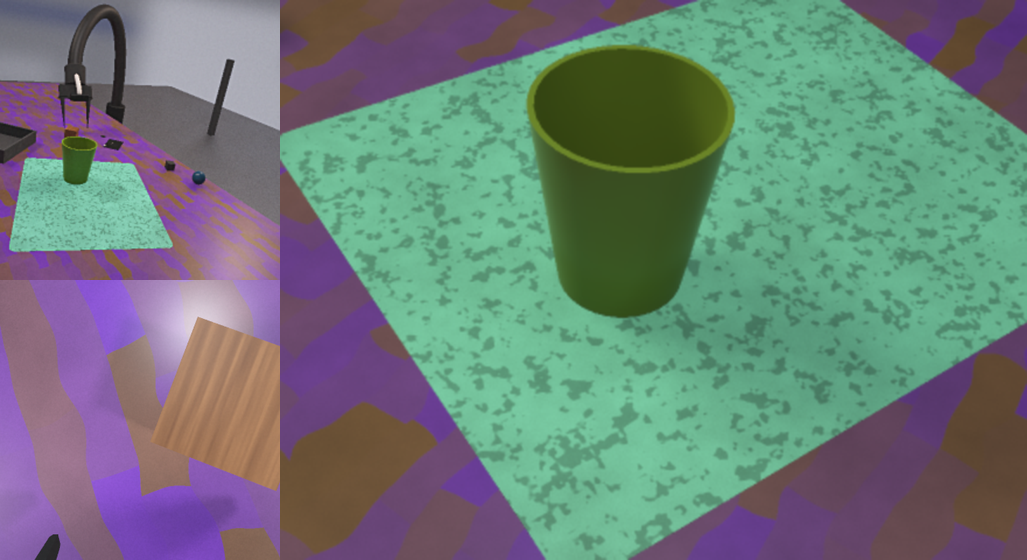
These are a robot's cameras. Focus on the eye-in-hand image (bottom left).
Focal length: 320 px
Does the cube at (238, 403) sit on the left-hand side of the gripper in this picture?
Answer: Nope.
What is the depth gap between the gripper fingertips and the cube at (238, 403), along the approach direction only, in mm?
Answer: 7 mm.
